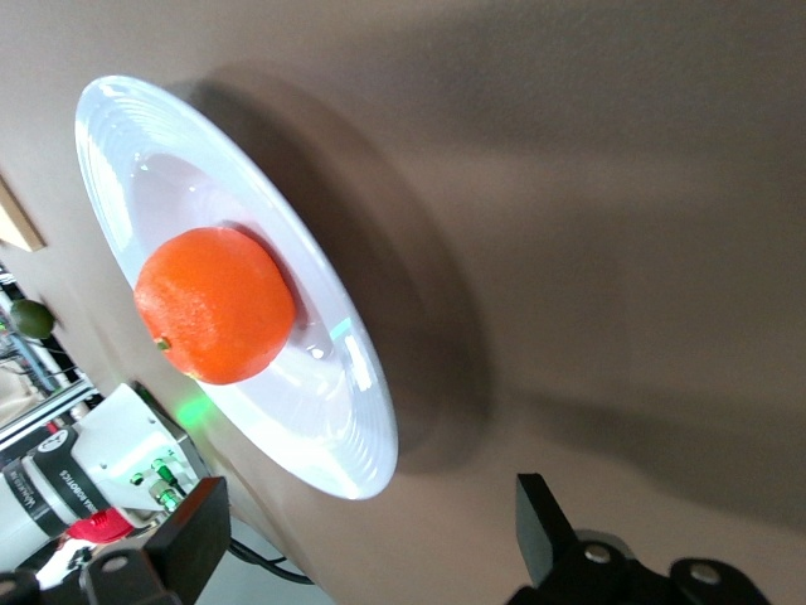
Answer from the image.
How far does the TCP still need to travel forward to reach the level of the plate at column 164, row 156? Tell me briefly. About 55 mm.
For the orange at column 214, row 305, what's the left/right correction for the gripper? Answer in a sentence. I'd say 69 mm left.
How much farther forward along the tool axis is the orange at column 214, row 305 than the fingertips? Tell me briefly. Something like 47 mm.
To get my fingers lined up with the plate at column 164, row 156, which way and how far do I move sideways? Answer in a sentence. It comes to 91 mm left.
Compute the up-down displacement of the orange at column 214, row 305 from the gripper's pointing axis in the end effector's frame. Tell me briefly. 54 mm up relative to the gripper axis.
